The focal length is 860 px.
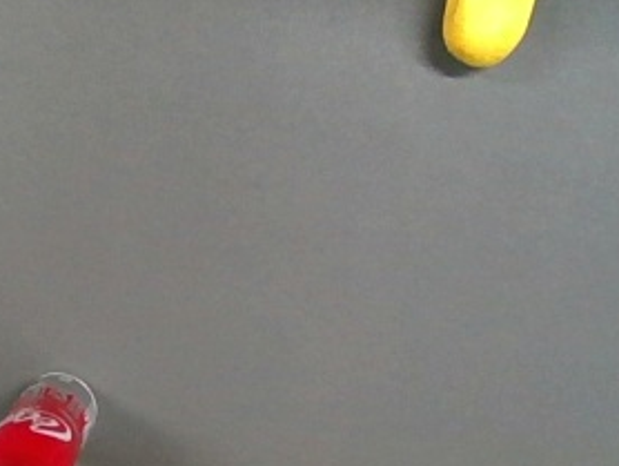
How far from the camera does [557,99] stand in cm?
59.9

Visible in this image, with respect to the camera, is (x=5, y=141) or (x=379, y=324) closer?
(x=5, y=141)

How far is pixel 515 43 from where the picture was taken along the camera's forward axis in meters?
0.55

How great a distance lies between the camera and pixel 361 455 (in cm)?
60.4

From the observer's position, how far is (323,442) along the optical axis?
0.60m

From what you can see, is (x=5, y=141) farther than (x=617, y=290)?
No

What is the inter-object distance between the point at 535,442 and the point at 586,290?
0.11m

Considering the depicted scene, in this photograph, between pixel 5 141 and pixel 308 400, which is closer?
pixel 5 141

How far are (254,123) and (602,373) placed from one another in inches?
11.59

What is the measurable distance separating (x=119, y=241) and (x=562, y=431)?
0.34 m

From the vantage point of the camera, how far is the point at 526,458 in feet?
2.03

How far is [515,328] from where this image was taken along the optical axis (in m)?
0.61

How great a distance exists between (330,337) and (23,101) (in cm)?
25.9

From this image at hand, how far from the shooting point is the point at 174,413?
1.915 feet

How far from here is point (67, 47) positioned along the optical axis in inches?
21.78

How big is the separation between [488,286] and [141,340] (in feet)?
0.78

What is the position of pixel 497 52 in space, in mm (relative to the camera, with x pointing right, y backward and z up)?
(109, -550, 105)

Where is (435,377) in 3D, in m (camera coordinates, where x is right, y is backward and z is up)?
(0.085, -0.606, -0.101)

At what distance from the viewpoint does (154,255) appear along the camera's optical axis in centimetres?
57.2

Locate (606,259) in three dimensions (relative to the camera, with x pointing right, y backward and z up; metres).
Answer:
(0.196, -0.613, -0.020)

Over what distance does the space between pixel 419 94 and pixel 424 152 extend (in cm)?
3.7
